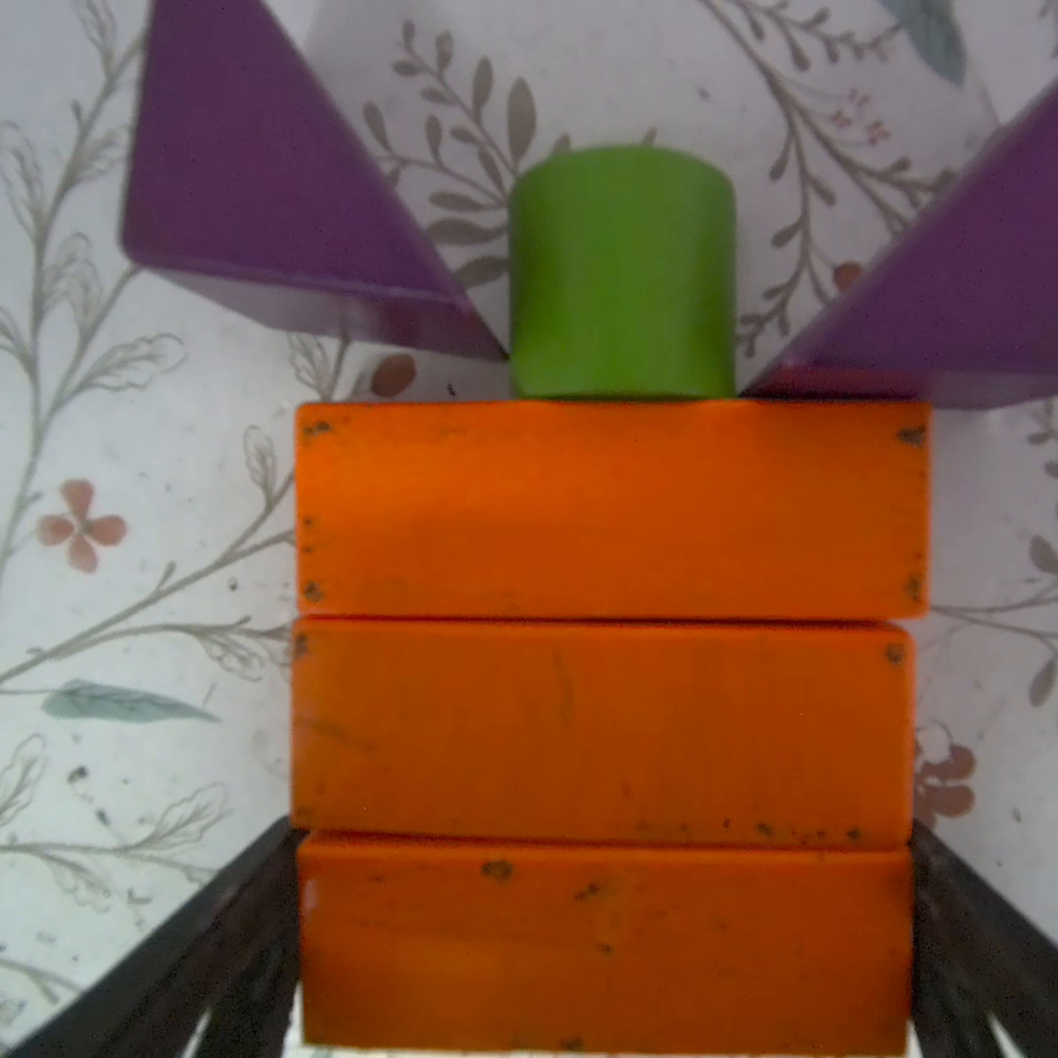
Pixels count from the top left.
A ruler laid along the orange bar at <516, 509> would read about 0.088 m.
The straight-line distance between the orange bar at <516, 509> and the lime cylinder at <622, 218> is 0.039 m.
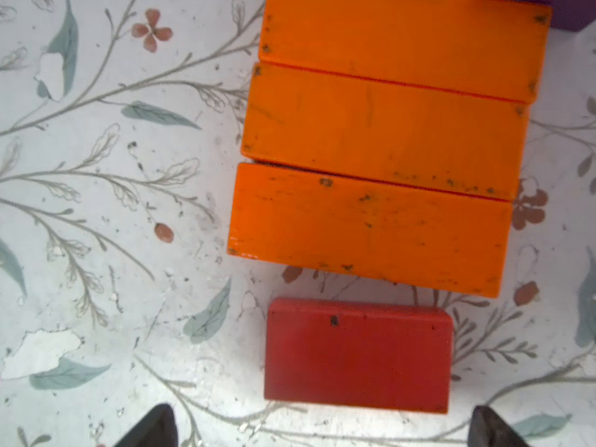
A ruler laid along the red block at <347, 353> would read about 0.060 m.
